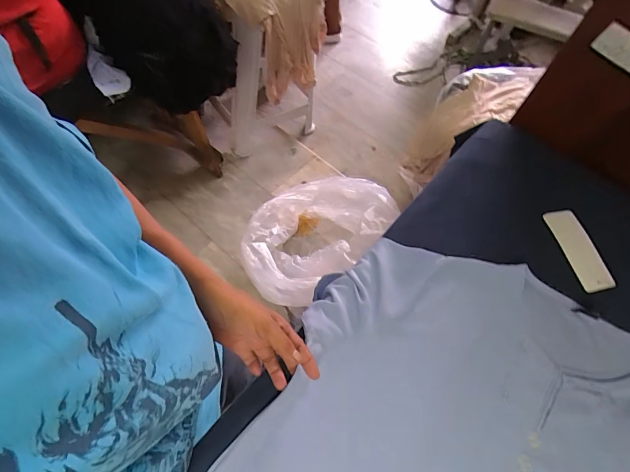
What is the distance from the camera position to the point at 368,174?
65.90 inches

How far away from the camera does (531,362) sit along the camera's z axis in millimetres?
428

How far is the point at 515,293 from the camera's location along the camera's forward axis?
46.4 centimetres

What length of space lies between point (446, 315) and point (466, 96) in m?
0.830

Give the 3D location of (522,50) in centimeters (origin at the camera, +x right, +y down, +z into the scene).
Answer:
(113.5, -101.2, 197.6)

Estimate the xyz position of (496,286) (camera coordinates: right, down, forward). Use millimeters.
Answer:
(235, 65, 467)

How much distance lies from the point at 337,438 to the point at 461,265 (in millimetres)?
262

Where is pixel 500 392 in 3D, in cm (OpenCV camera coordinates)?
(21.0, 17.8, 40.9)

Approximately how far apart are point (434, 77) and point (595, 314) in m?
1.824

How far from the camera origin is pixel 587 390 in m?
0.420

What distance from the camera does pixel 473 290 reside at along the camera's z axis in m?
0.460

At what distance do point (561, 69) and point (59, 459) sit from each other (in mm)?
713

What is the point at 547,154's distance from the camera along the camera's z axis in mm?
552

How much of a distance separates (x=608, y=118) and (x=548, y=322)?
31.2 cm

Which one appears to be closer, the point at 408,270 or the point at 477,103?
the point at 408,270

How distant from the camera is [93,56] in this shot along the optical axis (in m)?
1.046

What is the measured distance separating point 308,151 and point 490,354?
1358 millimetres

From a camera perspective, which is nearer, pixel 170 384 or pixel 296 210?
pixel 170 384

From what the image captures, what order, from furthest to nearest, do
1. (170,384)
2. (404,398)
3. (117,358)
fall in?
(404,398), (170,384), (117,358)

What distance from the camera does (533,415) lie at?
0.402 meters

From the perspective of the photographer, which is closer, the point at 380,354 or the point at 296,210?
the point at 380,354

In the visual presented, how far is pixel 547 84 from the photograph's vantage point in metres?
0.563

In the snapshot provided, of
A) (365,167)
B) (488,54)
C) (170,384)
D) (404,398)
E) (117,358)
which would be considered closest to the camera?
(117,358)
